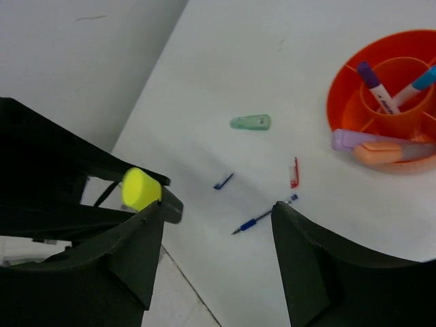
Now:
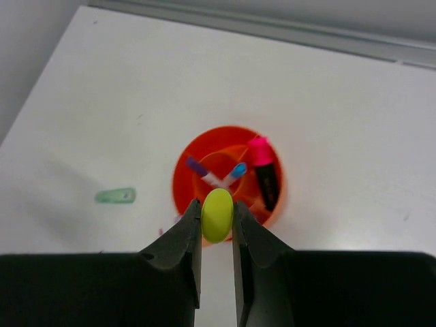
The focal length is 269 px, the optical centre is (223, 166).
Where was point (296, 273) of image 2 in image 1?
on the gripper
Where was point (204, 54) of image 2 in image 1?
out of view
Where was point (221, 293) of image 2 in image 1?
[362, 228]
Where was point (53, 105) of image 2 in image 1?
[195, 38]
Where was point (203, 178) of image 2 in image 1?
[372, 90]
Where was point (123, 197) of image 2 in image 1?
[259, 123]
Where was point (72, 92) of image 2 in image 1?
[213, 23]
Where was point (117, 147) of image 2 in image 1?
[255, 75]
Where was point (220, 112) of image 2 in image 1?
[383, 29]
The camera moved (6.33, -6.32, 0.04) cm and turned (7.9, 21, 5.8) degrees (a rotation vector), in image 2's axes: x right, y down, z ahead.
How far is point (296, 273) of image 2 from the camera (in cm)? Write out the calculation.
Same point in image 1: it moves with the camera, so can't triangulate
Depth by eye: about 3.4 cm
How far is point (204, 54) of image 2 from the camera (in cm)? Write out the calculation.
Same point in image 1: out of view, so can't triangulate
Depth by eye: about 52.1 cm
